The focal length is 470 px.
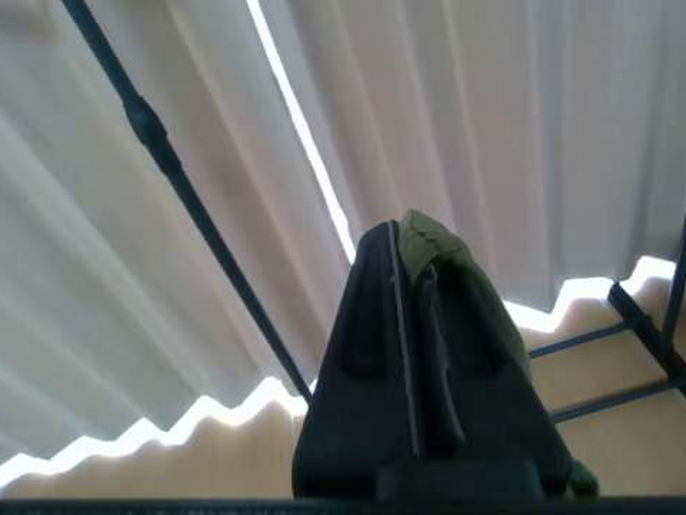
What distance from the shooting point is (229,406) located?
1246 millimetres

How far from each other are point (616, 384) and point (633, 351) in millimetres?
96

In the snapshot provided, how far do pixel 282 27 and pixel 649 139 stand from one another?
0.735 metres

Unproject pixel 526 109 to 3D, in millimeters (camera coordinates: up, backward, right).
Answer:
(258, -802, 318)

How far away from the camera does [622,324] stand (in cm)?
106.5

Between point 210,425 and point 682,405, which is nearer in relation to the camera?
point 682,405

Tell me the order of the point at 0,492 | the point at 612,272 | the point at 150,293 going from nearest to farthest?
the point at 150,293, the point at 612,272, the point at 0,492

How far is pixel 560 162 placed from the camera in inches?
36.15

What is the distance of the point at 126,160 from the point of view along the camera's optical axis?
810 mm

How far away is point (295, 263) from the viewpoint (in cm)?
102.7

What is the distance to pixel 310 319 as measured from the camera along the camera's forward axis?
113.2cm

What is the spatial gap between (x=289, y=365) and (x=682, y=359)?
2.640ft

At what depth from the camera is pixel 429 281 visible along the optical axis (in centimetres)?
9.0

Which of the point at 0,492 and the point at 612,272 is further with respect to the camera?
the point at 0,492

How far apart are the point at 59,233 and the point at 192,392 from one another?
1.874ft

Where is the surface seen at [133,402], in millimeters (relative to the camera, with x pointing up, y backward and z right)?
(-362, -1196, -522)

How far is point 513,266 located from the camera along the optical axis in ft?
3.502

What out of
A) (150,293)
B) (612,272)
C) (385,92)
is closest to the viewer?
(385,92)

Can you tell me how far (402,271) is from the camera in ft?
0.322

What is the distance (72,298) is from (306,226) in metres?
0.511

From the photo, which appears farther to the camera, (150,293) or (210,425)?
(210,425)

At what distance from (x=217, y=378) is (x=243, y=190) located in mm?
512

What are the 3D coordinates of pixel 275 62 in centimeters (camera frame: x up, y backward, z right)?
(28.7, -69.5, -10.0)
